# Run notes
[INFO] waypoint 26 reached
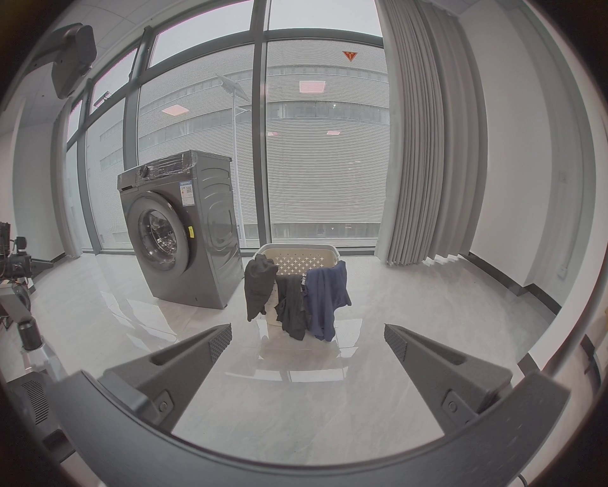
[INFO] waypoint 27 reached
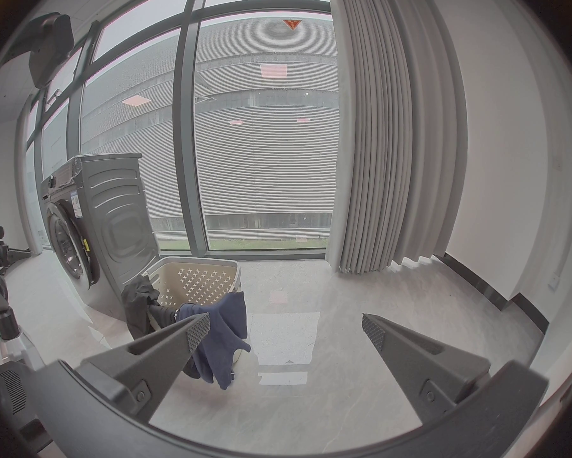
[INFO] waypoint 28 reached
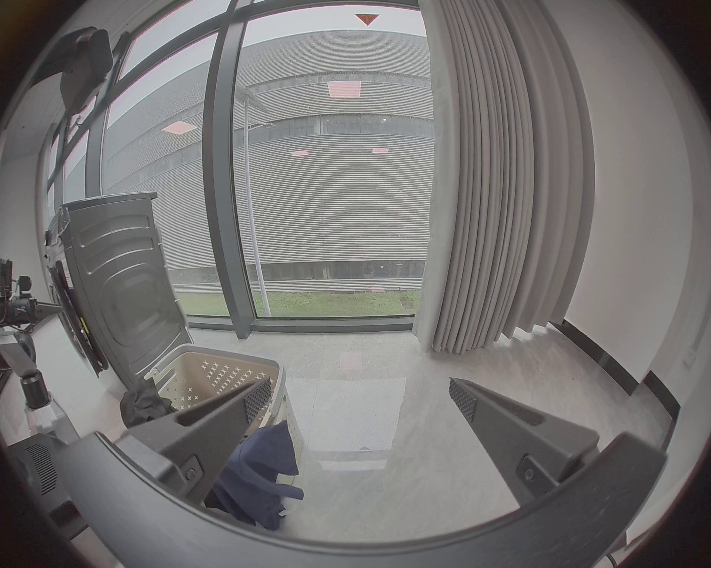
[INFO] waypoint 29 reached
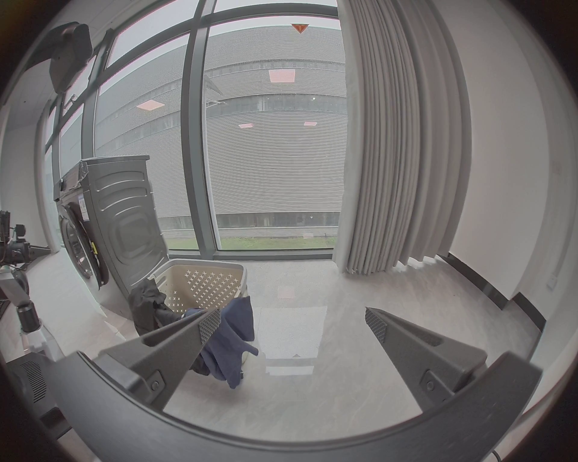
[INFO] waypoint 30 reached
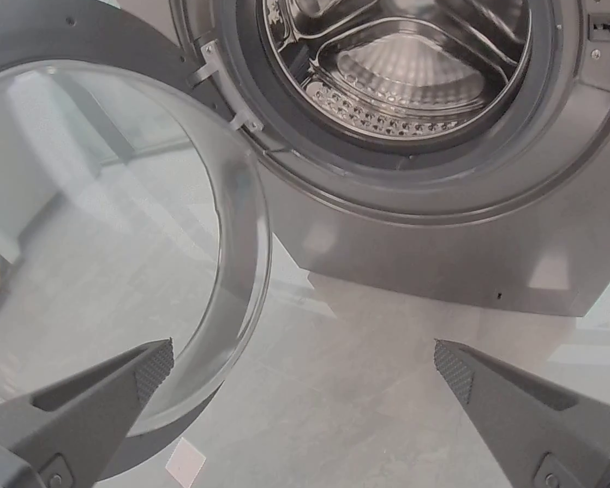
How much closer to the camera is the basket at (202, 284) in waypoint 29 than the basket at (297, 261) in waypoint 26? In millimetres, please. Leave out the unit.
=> 279
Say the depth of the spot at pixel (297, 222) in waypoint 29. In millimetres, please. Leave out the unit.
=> 1195
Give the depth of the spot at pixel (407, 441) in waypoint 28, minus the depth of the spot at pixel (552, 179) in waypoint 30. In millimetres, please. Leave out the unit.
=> 288
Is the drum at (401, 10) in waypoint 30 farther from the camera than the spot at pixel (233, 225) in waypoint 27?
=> no
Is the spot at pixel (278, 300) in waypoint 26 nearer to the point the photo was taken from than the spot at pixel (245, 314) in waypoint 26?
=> yes
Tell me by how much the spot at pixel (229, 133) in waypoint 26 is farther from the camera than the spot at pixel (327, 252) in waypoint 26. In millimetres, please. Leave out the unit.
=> 299
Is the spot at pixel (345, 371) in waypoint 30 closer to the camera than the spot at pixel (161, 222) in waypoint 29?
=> yes
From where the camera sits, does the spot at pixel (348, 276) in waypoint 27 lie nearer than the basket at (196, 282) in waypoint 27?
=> no
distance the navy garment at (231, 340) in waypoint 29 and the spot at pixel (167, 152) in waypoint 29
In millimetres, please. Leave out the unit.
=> 1320
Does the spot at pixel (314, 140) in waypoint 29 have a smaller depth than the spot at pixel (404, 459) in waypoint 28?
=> no
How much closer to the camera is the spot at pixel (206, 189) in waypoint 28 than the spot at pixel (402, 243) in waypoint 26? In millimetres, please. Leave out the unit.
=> 502
